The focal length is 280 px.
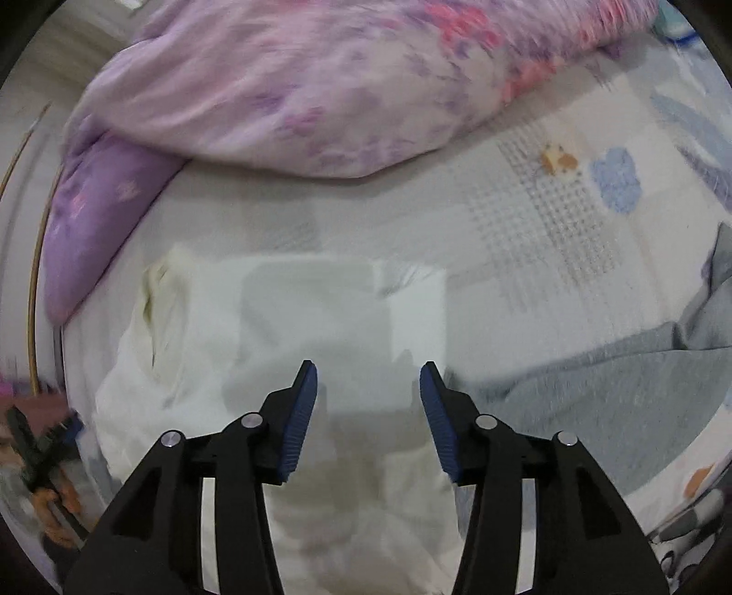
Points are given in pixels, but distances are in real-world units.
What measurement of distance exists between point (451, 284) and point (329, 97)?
172mm

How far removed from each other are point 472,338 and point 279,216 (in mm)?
196

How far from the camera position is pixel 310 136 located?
20.4cm

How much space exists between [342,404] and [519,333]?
136 millimetres

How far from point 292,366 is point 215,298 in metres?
0.096

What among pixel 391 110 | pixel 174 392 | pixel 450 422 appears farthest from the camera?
pixel 174 392

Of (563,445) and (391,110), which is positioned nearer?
(563,445)

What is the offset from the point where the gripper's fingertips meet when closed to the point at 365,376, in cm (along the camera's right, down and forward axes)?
(0.0, 1.9, 6.7)

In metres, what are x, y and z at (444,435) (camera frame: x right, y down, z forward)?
(0.028, 0.047, 0.086)

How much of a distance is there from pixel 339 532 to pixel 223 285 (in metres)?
0.247

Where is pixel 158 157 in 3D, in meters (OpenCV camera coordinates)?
(-0.289, -0.198, 0.281)

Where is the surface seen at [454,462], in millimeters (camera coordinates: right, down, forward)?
(27, 48, 70)

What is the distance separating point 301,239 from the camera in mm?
235

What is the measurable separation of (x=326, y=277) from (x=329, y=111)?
0.441ft

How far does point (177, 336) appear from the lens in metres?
0.249

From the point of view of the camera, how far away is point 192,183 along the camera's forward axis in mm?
300

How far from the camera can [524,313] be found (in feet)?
0.560

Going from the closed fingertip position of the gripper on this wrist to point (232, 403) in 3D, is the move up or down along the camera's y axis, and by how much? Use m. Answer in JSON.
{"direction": "down", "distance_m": 0.059}

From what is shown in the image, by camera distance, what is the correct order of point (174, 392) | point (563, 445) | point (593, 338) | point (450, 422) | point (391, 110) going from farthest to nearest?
point (174, 392), point (391, 110), point (593, 338), point (450, 422), point (563, 445)

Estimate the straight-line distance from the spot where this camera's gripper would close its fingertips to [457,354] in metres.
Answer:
0.078

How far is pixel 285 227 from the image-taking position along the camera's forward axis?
0.242 m

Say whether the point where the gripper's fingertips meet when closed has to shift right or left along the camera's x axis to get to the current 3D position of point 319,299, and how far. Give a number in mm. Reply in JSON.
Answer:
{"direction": "left", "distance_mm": 35}

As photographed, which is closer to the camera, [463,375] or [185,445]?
[185,445]

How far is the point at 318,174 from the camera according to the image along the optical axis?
9.07 inches

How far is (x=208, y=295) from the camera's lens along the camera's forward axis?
0.762 ft

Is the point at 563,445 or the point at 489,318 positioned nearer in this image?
the point at 563,445

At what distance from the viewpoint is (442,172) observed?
8.09 inches
